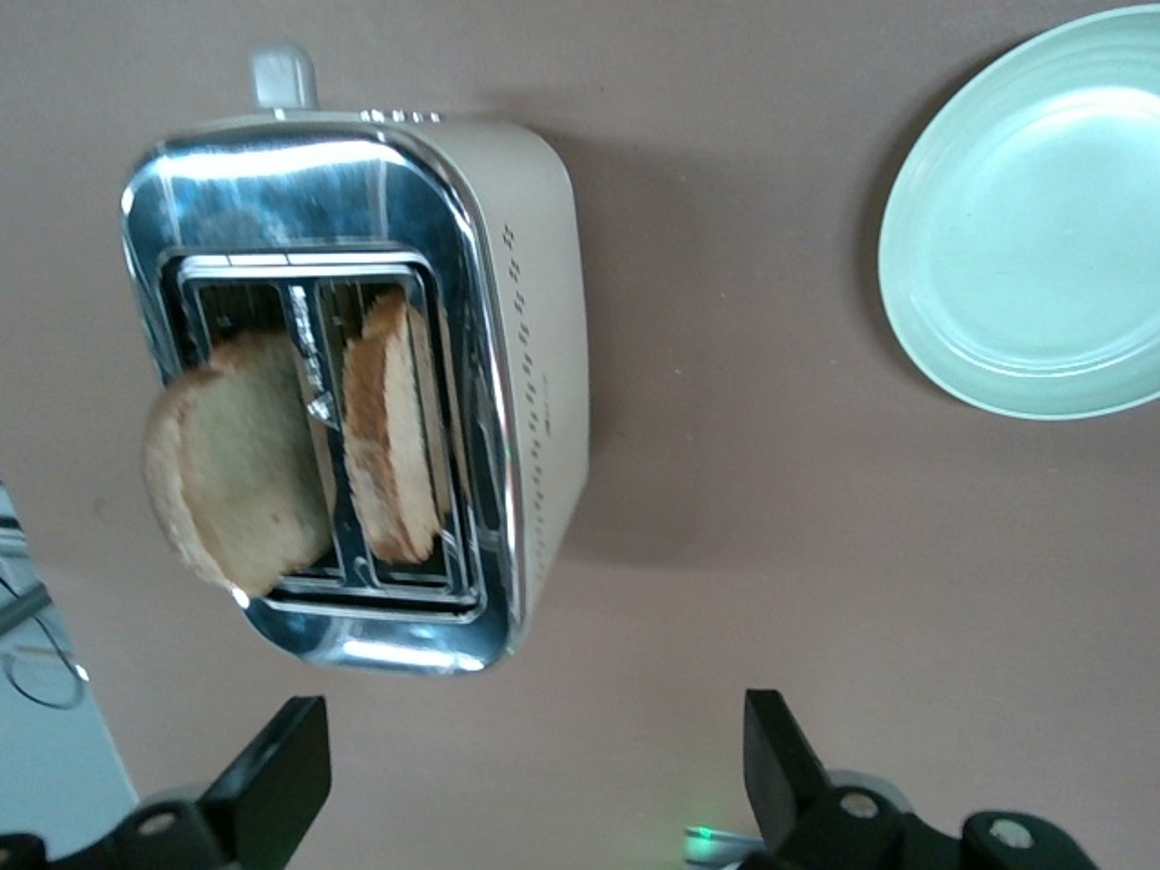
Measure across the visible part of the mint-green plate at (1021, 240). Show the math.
Actual span ≈ 18.9 cm
Edges: (1019, 48), (1019, 415)
Apparent span = 415 - 48 = 367 px
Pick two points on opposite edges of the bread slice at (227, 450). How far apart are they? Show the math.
Actual span ≈ 9.9 cm
Edges: (209, 361), (257, 596)
Apparent span = √((257 - 209)² + (596 - 361)²) = 240 px
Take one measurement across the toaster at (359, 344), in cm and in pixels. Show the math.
Actual span ≈ 24.4 cm
Edges: (339, 113), (387, 667)
Apparent span = √((387 - 339)² + (667 - 113)²) = 556 px
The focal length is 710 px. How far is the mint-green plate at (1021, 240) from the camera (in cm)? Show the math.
Depth = focal length × actual span / apparent span = 710 × 18.9 / 367 = 36.6 cm
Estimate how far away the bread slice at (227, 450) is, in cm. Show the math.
Depth = focal length × actual span / apparent span = 710 × 9.9 / 240 = 29.3 cm
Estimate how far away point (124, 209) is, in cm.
26.7
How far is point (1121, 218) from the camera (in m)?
0.360
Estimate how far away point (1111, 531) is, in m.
0.435
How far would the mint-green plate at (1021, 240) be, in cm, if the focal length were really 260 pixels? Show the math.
Depth = focal length × actual span / apparent span = 260 × 18.9 / 367 = 13.4 cm
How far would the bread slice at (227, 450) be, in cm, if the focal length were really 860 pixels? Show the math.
Depth = focal length × actual span / apparent span = 860 × 9.9 / 240 = 35.5 cm
